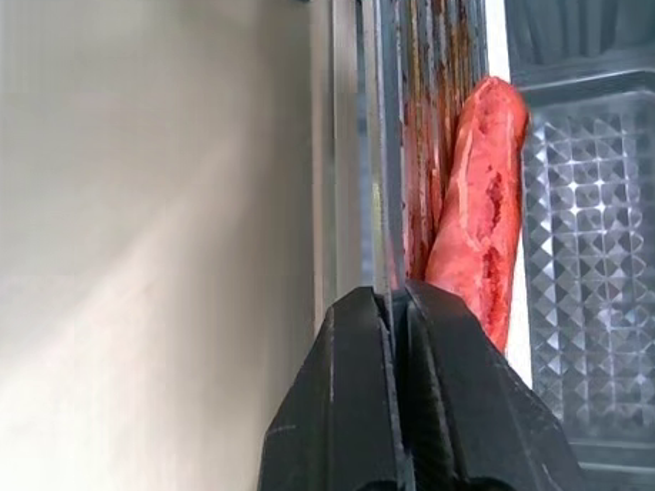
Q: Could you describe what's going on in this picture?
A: A dark gripper reaches in from the bottom of the view, close to a reddish sausage with split skin. The sausage lies against stained metal bars or rollers, with a textured clear or silvery tray on the right. A smooth, pale metallic surface fills the left side.
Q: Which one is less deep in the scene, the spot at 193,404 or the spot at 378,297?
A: Looks like the spot at 378,297.
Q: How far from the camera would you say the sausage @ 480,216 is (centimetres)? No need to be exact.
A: It's 12 centimeters away.
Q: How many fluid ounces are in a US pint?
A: 16 fluid ounces
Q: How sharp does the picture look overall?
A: It's a little soft and grainy, with a bright glare toward the lower left.
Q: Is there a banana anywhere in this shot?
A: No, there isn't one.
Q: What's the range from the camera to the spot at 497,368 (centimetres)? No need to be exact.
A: 7 centimeters, roughly.
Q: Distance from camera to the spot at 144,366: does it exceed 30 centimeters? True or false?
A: false
